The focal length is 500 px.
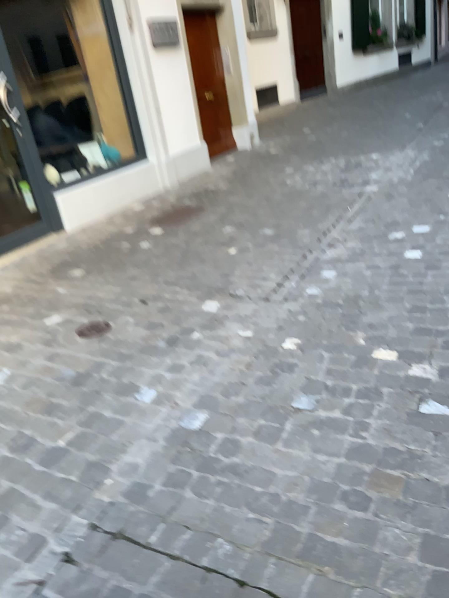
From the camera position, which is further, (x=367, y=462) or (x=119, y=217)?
(x=119, y=217)

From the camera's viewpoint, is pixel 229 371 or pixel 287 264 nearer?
pixel 229 371

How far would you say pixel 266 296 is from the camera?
2832 millimetres

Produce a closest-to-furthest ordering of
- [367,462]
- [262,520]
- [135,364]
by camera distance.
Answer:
[262,520], [367,462], [135,364]

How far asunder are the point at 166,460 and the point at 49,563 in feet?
1.56

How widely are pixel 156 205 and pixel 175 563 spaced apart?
3839 mm

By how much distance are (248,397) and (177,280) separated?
4.40 ft

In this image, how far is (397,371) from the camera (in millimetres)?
1988

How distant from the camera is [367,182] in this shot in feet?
14.9

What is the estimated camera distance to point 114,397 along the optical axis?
85.5 inches

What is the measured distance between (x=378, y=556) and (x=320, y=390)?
0.74 m

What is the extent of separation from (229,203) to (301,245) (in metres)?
1.33

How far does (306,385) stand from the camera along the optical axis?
203cm

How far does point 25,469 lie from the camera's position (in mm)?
1846

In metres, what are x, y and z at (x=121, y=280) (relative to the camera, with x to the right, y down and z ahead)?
(-0.68, -0.08, 3.35)

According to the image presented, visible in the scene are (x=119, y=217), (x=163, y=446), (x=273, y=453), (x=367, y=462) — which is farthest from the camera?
(x=119, y=217)

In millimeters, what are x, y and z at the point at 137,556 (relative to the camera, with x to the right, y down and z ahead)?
(-248, 766, 1455)

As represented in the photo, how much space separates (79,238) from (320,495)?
3362 millimetres

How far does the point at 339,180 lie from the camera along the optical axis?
4.75 metres

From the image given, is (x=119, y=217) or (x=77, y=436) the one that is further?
(x=119, y=217)

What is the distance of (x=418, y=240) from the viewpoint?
3.13 metres

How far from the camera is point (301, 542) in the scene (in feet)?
4.56

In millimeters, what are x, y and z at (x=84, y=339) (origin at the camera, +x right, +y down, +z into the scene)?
(-743, 247, 2676)
